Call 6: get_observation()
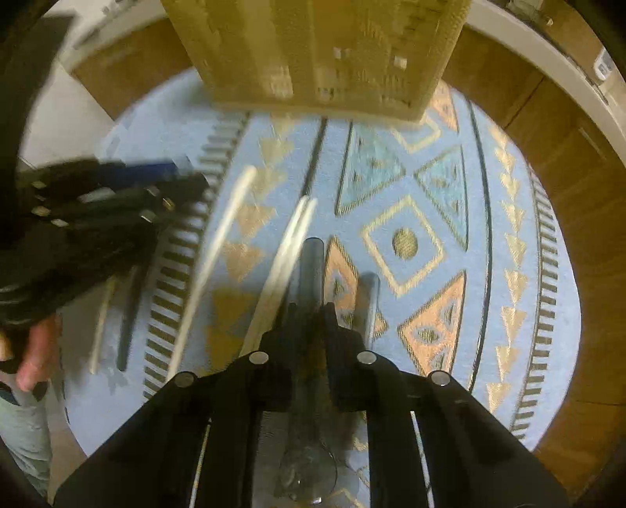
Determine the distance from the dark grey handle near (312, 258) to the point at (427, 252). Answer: 68 millimeters
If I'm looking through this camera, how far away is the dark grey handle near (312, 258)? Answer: I'd say 131 millimeters.
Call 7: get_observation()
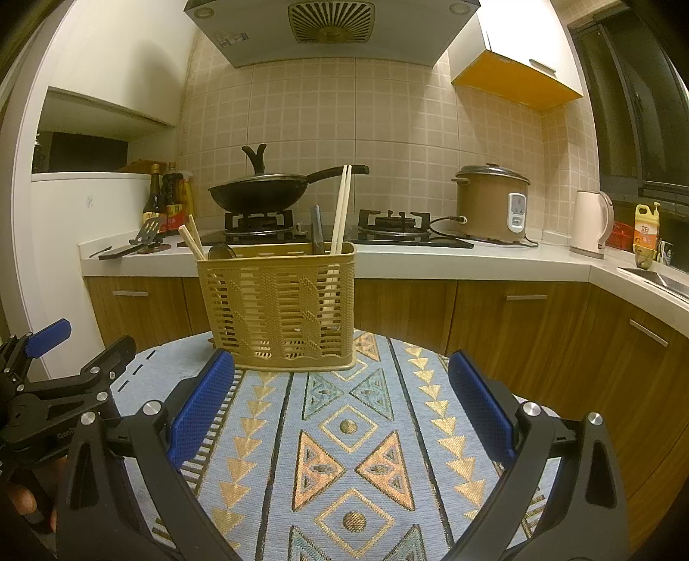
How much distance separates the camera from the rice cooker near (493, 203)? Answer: I'd estimate 696 millimeters.
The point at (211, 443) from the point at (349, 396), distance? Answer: 155 millimeters
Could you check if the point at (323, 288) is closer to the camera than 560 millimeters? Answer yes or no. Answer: Yes.
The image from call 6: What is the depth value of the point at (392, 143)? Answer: It's 149 millimeters away.
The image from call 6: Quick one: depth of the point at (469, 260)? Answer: About 128 millimeters.
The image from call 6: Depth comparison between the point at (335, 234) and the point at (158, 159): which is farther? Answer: It's the point at (158, 159).
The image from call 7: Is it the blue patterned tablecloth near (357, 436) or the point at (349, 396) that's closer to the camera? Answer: The blue patterned tablecloth near (357, 436) is closest.
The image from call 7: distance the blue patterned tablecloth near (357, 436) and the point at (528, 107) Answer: 1525 millimeters
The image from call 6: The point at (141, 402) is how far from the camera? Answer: 118 millimeters from the camera.
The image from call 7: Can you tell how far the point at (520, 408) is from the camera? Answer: Depth: 61 millimeters.
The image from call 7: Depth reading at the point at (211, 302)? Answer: Roughly 290 millimeters from the viewpoint.
